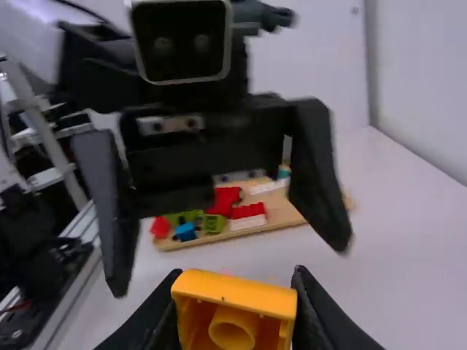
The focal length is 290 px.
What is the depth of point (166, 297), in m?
0.071
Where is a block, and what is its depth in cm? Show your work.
Pixel: (226, 311)
Edge pixels: (176, 309), (295, 309)
Size in pixels = 295 − 176 = 119 px
Physical size ≈ 2.8 cm
Distance from the camera = focal length × physical size ÷ size in pixels = 290 × 2.8 ÷ 119 = 6.8 cm
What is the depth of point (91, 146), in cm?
13.7
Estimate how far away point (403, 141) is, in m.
0.702
